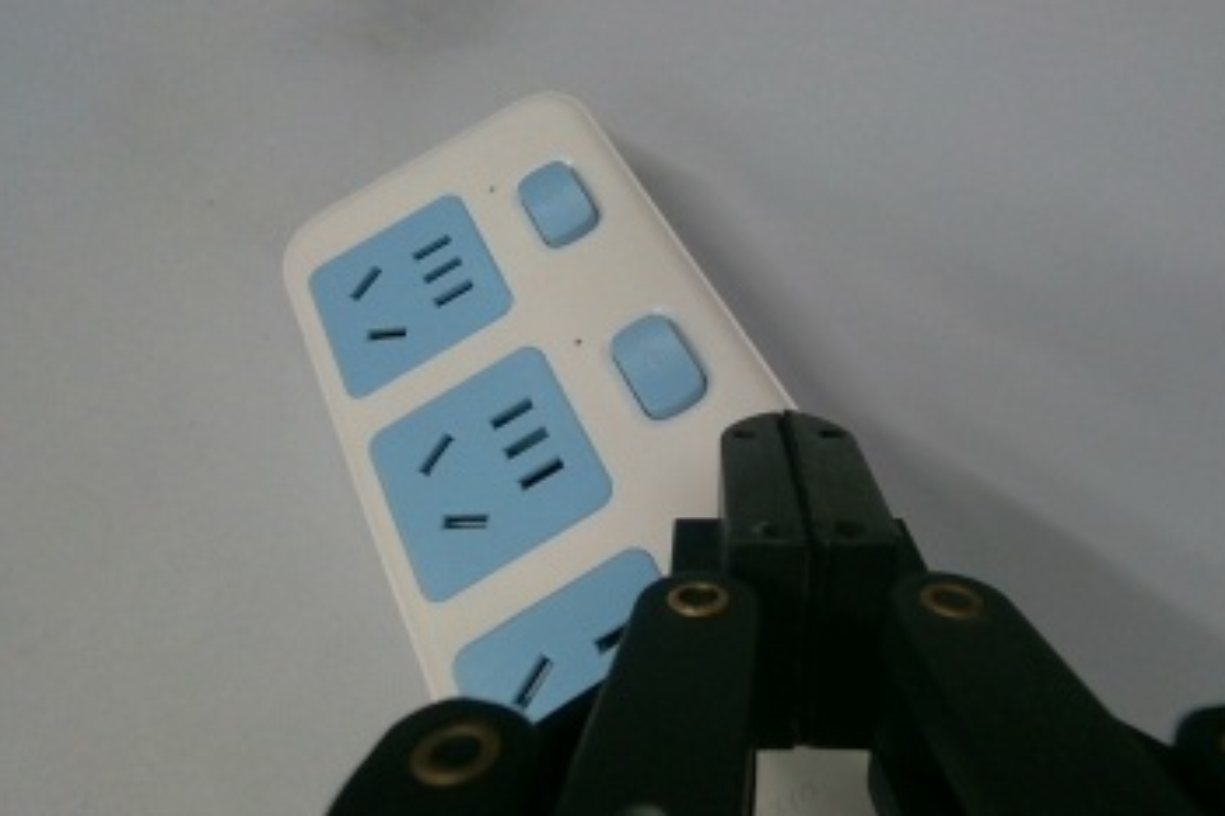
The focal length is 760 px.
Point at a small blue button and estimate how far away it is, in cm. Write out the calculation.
Position in the image: (551, 190)
Opposite edges: (534, 218), (582, 188)
Apparent size = sqrt((582 - 534)^2 + (218 - 188)^2) = 57 px
Actual size: about 1.0 cm
Distance from the camera = focal length * actual size / apparent size = 760 * 1.0 / 57 = 13.3 cm
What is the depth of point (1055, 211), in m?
0.15
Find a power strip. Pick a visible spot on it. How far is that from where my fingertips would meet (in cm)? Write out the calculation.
Where the fingertips would meet: pixel (762, 464), depth: about 11.2 cm
Power strip: pixel (537, 358), depth: about 13.0 cm
Forward = object depth - fingertip depth = 13.0 - 11.2 = 1.8 cm
Right of the fingertips: about -3.7 cm
Down from the fingertips: about -1.7 cm
Straight-line distance = sqrt(forward^2 + right^2 + down^2) = sqrt(1.8^2 + (-3.7)^2 + (-1.7)^2) = 4.5 cm
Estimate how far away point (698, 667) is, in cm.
6.2
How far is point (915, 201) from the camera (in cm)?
16.3
